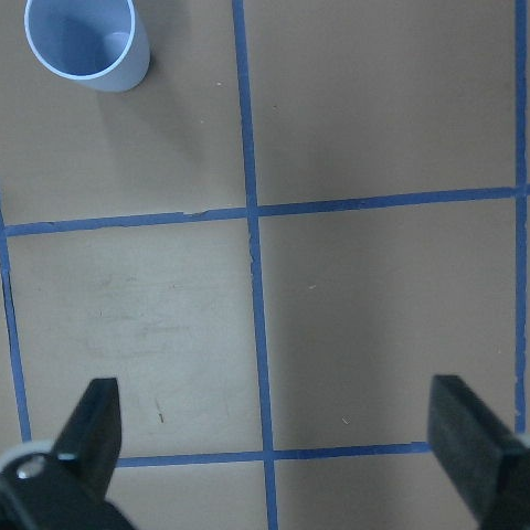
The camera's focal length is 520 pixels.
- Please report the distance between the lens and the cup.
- 44.8cm
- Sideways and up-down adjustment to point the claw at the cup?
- left: 14.5cm; up: 16.7cm
